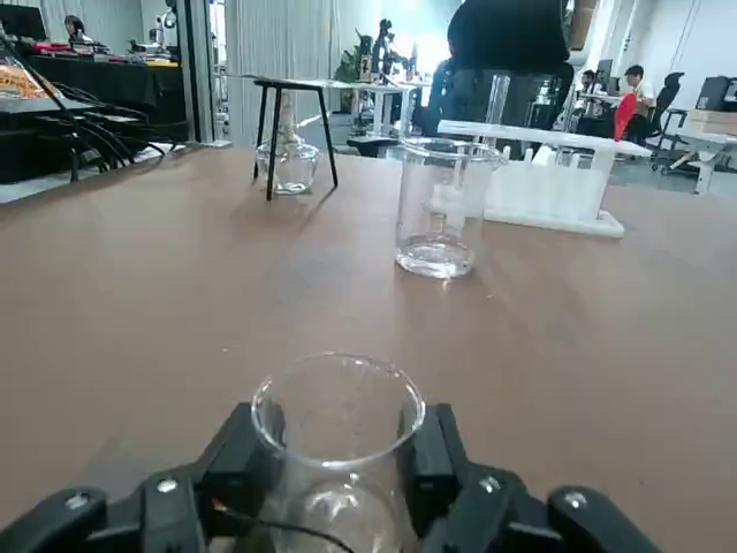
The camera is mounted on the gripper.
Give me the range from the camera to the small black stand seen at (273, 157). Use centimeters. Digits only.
50.9
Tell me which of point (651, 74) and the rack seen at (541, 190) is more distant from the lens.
point (651, 74)
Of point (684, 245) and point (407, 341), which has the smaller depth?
point (407, 341)
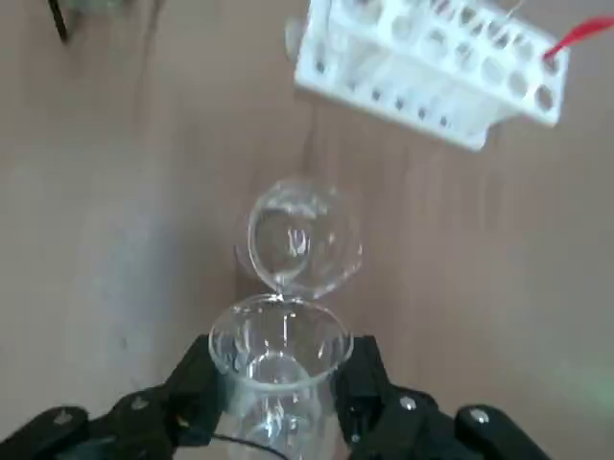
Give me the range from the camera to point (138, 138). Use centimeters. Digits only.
30.4
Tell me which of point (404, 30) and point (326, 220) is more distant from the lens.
point (326, 220)
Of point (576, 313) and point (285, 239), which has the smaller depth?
point (285, 239)
